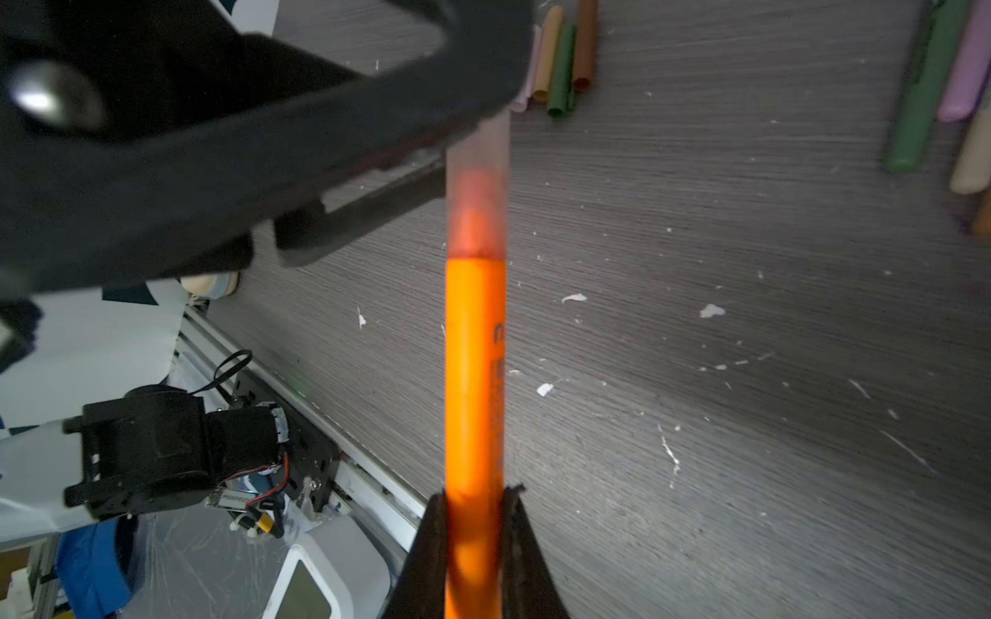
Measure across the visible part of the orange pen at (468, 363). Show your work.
Actual size: about 1.4 cm
Edges: (445, 363), (504, 364)
Apparent size = sqrt((504 - 445)^2 + (364 - 363)^2) = 59 px
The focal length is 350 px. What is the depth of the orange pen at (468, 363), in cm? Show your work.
Depth = focal length * actual size / apparent size = 350 * 1.4 / 59 = 8.3 cm
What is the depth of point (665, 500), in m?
0.193
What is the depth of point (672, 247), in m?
0.202
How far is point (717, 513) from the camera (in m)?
0.180
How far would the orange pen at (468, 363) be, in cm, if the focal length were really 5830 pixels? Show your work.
Depth = focal length * actual size / apparent size = 5830 * 1.4 / 59 = 138.3 cm
